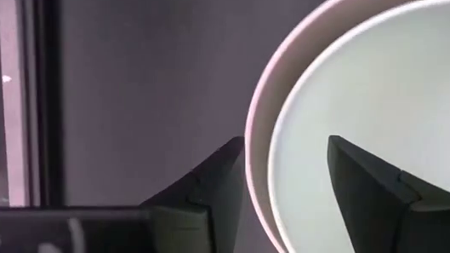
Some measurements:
**Question:** Which way and how far, on each of its three axes, should the hand travel to reach the white bowl located at <416, 88> (inches)?
**Answer:** 2.2 in to the right, 0.8 in up and 0.6 in forward

